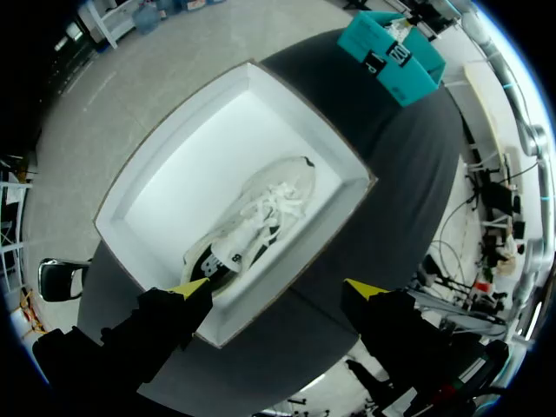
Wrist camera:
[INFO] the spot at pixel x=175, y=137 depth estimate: 26.2 centimetres.
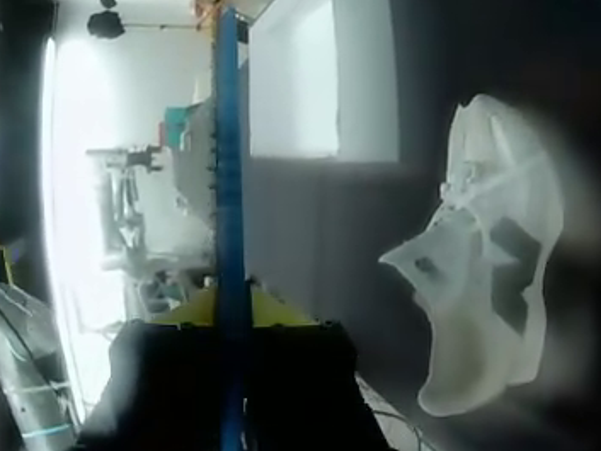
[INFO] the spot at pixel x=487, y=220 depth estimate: 26.3 centimetres.
